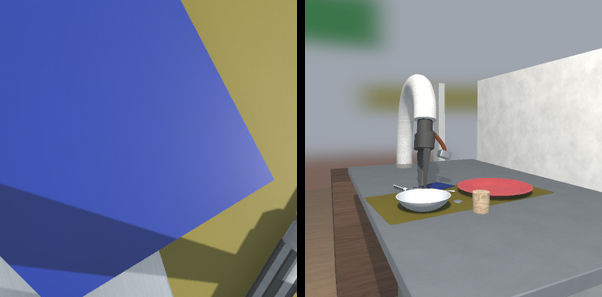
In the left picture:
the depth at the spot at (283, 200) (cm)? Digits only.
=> 10.6
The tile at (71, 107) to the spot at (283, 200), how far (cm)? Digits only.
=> 7.3
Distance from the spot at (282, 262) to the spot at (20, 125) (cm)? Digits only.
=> 8.9
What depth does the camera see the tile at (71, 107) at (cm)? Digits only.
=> 9.7
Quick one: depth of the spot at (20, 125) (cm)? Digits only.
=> 9.9
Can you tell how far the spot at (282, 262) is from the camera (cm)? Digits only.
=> 9.8
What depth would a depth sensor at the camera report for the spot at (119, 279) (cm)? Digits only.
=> 11.2
